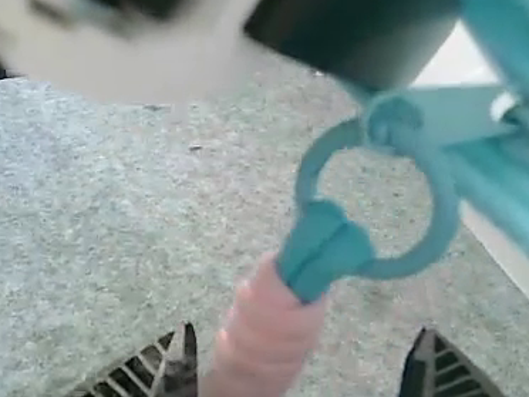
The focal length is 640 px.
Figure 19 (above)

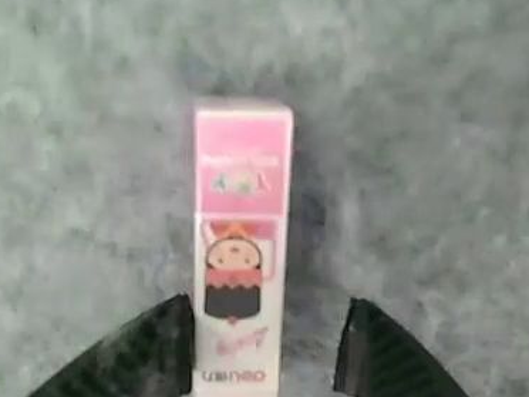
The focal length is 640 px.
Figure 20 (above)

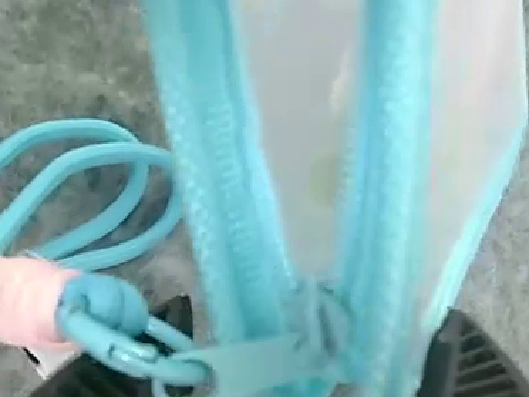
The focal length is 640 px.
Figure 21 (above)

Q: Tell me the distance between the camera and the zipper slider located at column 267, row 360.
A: 11.4 cm
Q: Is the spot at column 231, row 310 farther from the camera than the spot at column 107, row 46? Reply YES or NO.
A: NO
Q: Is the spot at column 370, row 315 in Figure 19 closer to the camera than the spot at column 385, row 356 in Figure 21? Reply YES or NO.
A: NO
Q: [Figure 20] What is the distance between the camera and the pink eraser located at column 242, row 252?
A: 11.3 cm
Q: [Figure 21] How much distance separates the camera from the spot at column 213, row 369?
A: 10.9 cm
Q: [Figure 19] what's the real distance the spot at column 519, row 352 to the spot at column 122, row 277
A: 23.0 cm
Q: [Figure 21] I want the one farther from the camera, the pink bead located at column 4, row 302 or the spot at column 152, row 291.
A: The spot at column 152, row 291
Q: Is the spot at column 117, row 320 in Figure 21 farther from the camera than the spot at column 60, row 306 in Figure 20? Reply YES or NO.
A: NO
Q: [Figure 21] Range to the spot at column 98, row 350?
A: 10.1 cm
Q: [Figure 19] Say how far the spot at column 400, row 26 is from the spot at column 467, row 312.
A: 33.1 cm
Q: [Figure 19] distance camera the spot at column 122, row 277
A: 37.1 cm
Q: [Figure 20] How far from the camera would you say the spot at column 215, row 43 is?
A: 11.5 cm
